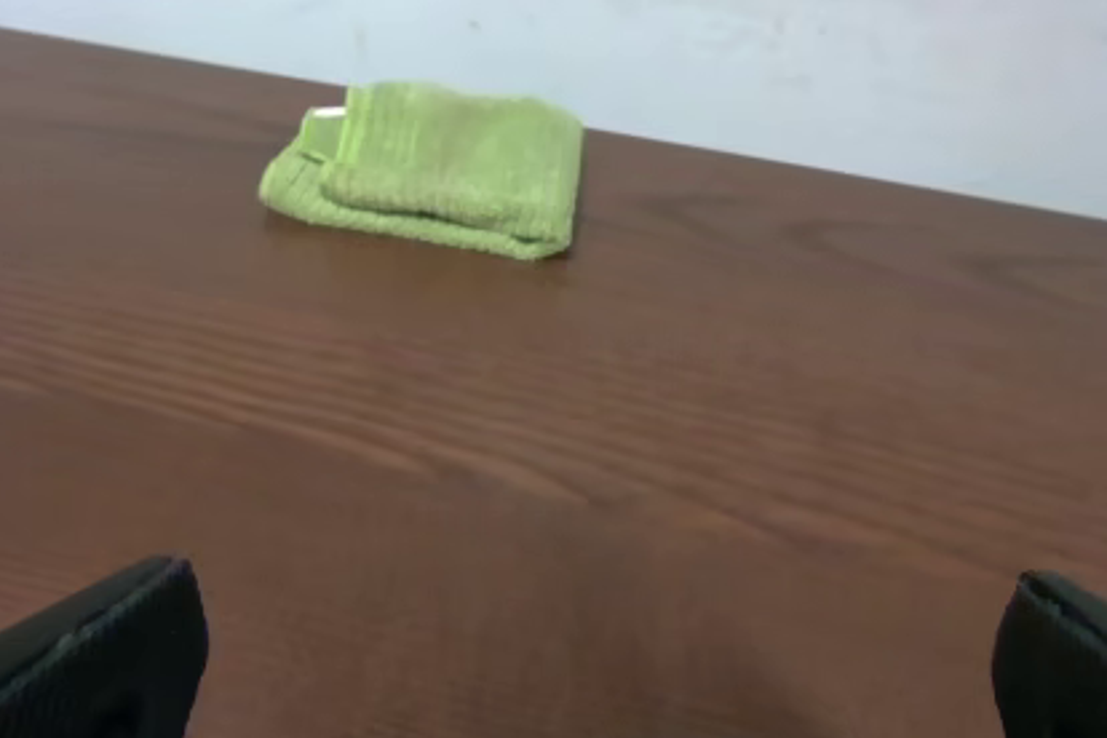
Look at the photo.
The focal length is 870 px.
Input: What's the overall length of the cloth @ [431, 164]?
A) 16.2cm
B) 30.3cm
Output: A
